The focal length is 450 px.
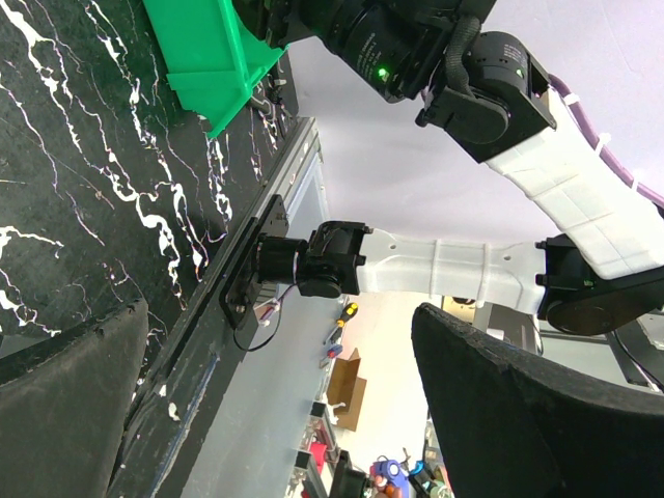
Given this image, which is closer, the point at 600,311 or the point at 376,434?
the point at 600,311

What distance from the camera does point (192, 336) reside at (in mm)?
464

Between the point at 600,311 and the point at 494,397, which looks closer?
the point at 494,397

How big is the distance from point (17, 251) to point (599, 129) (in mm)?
721

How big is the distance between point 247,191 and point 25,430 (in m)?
0.502

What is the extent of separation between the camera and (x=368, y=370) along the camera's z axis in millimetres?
2688

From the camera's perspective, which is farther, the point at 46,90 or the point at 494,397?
the point at 46,90

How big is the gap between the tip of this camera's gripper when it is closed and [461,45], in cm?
24.7

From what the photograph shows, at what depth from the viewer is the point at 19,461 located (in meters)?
0.072

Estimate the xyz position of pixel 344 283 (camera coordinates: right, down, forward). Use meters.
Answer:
(0.014, 0.041, 0.537)

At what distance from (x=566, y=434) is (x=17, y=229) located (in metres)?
0.297

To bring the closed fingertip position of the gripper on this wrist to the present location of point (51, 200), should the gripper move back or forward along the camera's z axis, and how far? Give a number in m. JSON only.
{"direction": "forward", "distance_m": 0.131}

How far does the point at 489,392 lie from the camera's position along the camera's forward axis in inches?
3.78

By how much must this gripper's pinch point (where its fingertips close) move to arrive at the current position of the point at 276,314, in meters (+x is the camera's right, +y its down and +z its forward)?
(-0.068, 0.082, 0.540)

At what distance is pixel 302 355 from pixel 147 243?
0.513m

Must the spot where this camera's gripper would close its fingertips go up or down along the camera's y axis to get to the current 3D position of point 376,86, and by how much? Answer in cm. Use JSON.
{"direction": "up", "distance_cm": 14.0}

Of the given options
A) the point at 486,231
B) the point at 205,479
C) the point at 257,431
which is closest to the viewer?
the point at 205,479

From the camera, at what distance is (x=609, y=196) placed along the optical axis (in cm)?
37.6

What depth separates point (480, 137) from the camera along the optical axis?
1.096 ft

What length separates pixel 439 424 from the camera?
0.124 m

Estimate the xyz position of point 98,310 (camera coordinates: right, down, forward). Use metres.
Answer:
(-0.181, 0.048, 0.328)

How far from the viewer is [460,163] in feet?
2.529

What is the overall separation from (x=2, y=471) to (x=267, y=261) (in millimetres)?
504

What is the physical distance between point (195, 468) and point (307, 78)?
22.40 inches

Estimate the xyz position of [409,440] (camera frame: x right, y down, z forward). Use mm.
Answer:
(409, 1027, 2444)

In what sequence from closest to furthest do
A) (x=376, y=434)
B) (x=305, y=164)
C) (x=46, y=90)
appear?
(x=46, y=90)
(x=305, y=164)
(x=376, y=434)

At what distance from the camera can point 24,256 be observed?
26.3cm
